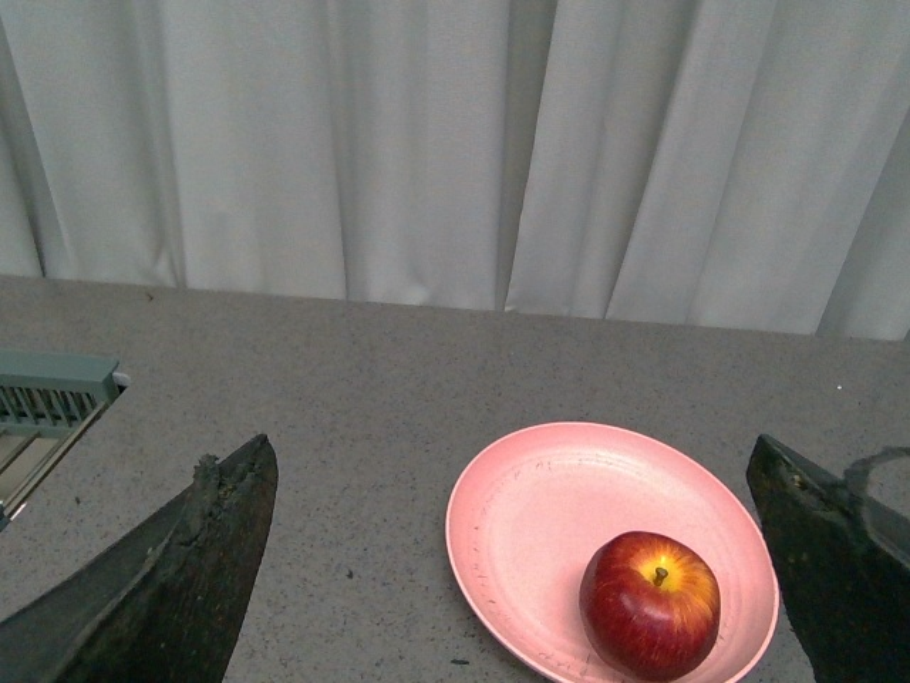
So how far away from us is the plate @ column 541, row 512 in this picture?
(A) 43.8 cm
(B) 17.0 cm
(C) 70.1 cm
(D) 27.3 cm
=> (A) 43.8 cm
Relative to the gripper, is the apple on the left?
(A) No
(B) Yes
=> (A) No
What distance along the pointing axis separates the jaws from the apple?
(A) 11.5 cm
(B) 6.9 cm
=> (A) 11.5 cm
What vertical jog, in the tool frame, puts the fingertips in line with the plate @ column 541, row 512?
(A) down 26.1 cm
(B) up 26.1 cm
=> (A) down 26.1 cm
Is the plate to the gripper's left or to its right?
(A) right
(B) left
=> (A) right
